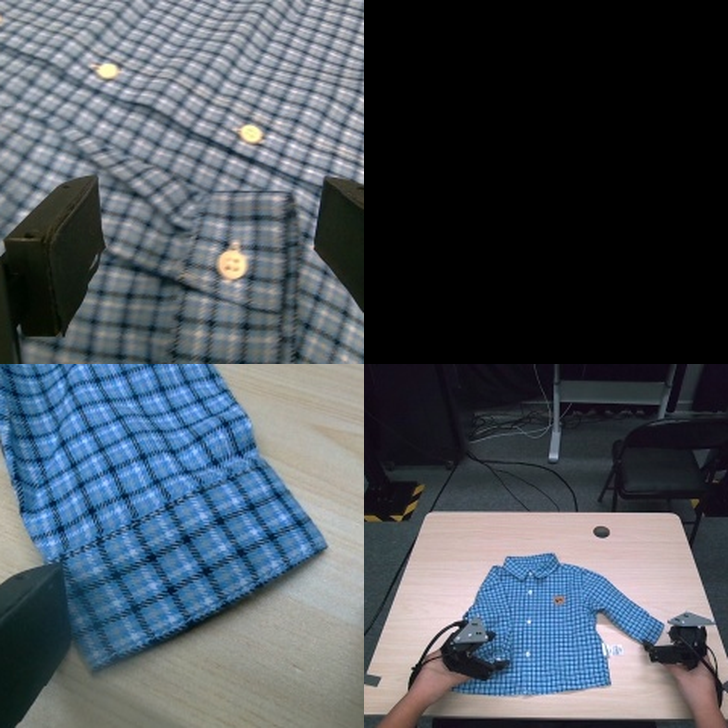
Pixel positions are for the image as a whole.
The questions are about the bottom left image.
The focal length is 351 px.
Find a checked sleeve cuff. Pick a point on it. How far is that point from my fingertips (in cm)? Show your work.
Where the fingertips would meet: pixel (229, 580), depth ~ 11.2 cm
Checked sleeve cuff: pixel (200, 570), depth ~ 10.1 cm
Forward = object depth - fingertip depth = 10.1 - 11.2 = -1.1 cm
Right of the fingertips ~ -0.9 cm
Down from the fingertips ~ -0.4 cm
Distance = sqrt(forward**2 + right**2 + down**2) = sqrt((-1.1)**2 + (-0.9)**2 + (-0.4)**2) = 1.5 cm
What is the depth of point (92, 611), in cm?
9.8
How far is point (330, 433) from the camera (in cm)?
13.5
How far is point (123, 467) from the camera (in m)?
0.110
